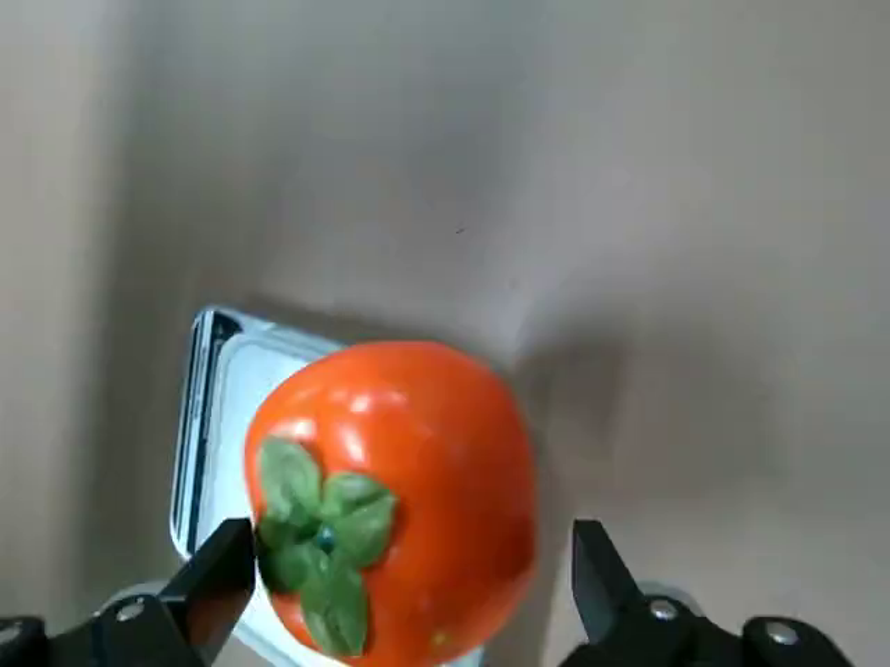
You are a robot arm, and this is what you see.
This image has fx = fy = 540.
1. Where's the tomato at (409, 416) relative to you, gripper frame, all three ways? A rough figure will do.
left by 0 millimeters, up by 38 millimeters and back by 22 millimeters
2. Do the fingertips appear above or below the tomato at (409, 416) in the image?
below
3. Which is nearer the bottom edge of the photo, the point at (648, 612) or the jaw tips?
the point at (648, 612)
